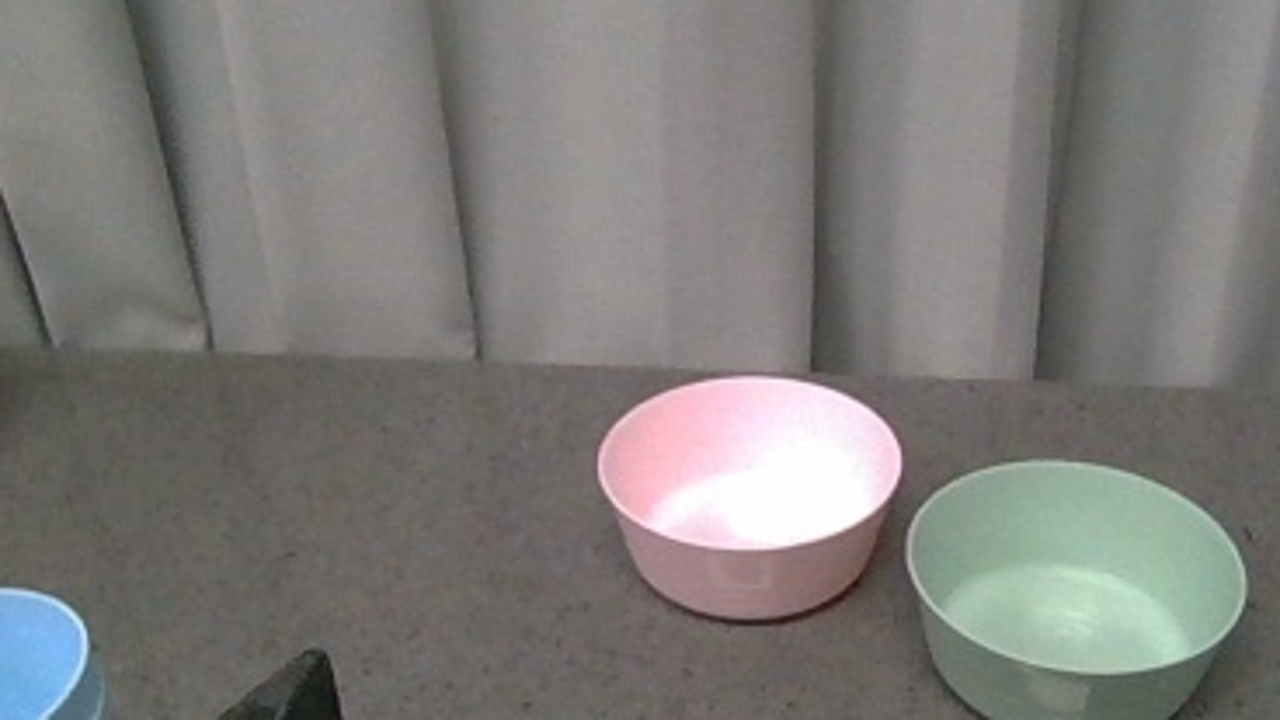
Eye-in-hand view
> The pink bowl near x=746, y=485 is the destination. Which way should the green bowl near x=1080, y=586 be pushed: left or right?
left
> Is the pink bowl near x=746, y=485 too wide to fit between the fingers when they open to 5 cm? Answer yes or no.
yes
